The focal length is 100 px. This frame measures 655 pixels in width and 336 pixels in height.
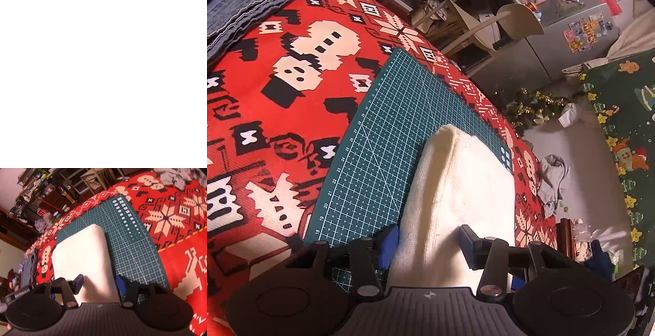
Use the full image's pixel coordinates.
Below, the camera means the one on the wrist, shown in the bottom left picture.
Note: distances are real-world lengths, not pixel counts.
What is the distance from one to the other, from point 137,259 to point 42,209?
2136mm

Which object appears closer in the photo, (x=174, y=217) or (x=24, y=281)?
(x=174, y=217)

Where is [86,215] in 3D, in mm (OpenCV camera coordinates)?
(-45, -128, 315)

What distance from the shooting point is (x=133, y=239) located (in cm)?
19.4

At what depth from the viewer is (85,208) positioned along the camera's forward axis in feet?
1.146

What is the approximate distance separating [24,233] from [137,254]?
2.896m

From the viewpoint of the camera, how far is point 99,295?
0.132 m

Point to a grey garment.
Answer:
[171, 177]

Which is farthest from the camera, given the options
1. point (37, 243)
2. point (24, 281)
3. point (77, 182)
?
point (77, 182)

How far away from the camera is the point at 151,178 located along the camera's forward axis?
9.07 inches

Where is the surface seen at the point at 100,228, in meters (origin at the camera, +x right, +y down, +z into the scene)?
(0.003, -0.052, 0.203)

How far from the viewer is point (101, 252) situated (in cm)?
17.6

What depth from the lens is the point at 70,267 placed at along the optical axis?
0.192 metres

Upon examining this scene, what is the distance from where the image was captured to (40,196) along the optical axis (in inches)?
51.87

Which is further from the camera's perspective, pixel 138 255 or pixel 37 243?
pixel 37 243

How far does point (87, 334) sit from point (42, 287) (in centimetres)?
5.8

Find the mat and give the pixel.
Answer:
(136,248)

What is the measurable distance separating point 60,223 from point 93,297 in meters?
0.381

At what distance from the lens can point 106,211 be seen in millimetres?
270
